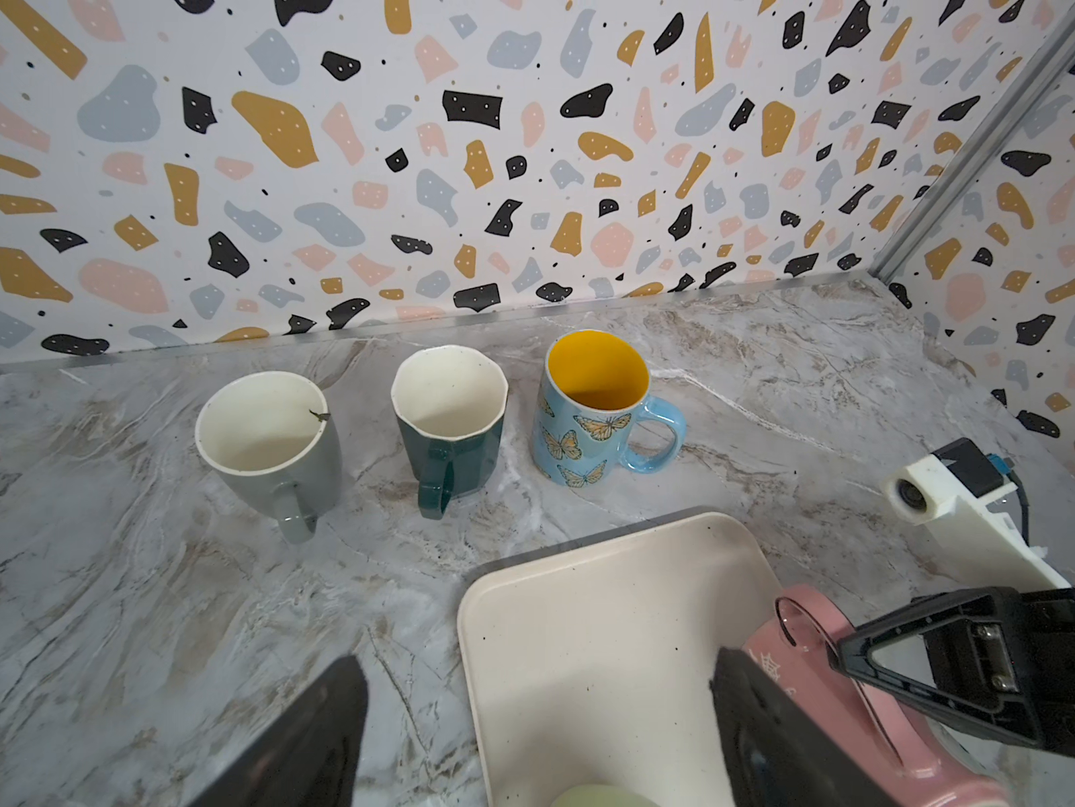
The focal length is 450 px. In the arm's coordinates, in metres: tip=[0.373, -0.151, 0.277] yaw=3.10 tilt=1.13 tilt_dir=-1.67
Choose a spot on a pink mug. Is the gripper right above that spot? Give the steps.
Pink mug: pixel (939, 772)
Spot straight below the gripper: (488, 766)
Error right in the picture: about 0.215 m
Error up in the picture: about -0.009 m
Picture right, in the arm's axes = (cos(yaw), sin(yaw)) = (cos(3.10), sin(3.10)) = (-0.999, 0.042)
Picture up, in the arm's axes = (-sin(yaw), cos(yaw)) = (-0.042, -0.999)
Move = error right * picture right + error up * picture up = 0.215 * (-0.999, 0.042) + (-0.009) * (-0.042, -0.999) = (-0.214, 0.018) m
Target = tip + move = (0.373, -0.151) + (-0.214, 0.018) = (0.159, -0.133) m
Distance to move = sqrt((-0.214)^2 + 0.018^2) = 0.215 m
Lined up (within 0.02 m)? 0.215 >= 0.02, so no
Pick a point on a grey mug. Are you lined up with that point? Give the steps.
Grey mug: pixel (269, 441)
Spot straight below the gripper: (488, 766)
Error right in the picture: about -0.180 m
Error up in the picture: about 0.186 m
Picture right, in the arm's axes = (cos(yaw), sin(yaw)) = (cos(3.10), sin(3.10)) = (-0.999, 0.042)
Picture up, in the arm's axes = (-sin(yaw), cos(yaw)) = (-0.042, -0.999)
Move = error right * picture right + error up * picture up = -0.180 * (-0.999, 0.042) + 0.186 * (-0.042, -0.999) = (0.172, -0.193) m
Target = tip + move = (0.373, -0.151) + (0.172, -0.193) = (0.545, -0.344) m
Distance to move = sqrt(0.172^2 + (-0.193)^2) = 0.259 m
Lined up (within 0.02 m)? 0.259 >= 0.02, so no
